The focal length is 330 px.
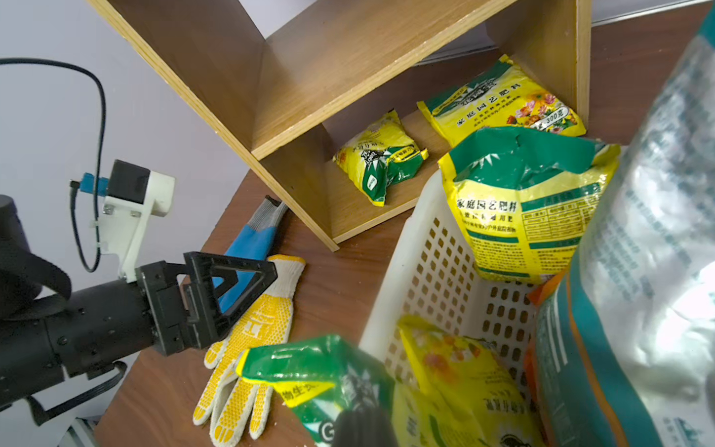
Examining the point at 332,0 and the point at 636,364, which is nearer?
the point at 636,364

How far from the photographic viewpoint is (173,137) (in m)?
0.632

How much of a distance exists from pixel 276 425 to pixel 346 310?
0.142m

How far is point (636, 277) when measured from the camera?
13.2 cm

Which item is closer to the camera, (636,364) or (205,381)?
(636,364)

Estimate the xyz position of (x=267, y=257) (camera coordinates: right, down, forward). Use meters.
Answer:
(-0.141, 0.050, 0.514)

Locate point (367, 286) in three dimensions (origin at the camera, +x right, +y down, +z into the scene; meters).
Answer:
(0.011, 0.072, 0.399)

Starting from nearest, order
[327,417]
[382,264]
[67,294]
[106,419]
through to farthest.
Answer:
[327,417] < [67,294] < [382,264] < [106,419]

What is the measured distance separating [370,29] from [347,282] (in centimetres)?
26.4

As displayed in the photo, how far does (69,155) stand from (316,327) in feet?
1.575

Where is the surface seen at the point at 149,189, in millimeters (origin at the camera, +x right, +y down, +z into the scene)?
(-181, -27, 281)

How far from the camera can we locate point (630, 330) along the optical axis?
0.132 meters

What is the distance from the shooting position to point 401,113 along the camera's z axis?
0.556 metres

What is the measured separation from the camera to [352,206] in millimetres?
465

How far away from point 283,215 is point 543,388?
43.8cm

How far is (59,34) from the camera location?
1.600ft

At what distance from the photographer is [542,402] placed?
7.89 inches

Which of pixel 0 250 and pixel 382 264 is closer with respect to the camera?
pixel 0 250

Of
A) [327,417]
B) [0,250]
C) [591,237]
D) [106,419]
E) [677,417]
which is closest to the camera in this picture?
[327,417]

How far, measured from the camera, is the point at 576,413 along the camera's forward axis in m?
0.161

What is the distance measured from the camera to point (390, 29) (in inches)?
13.00

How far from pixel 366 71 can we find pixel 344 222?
194 millimetres

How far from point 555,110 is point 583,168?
19.2 centimetres
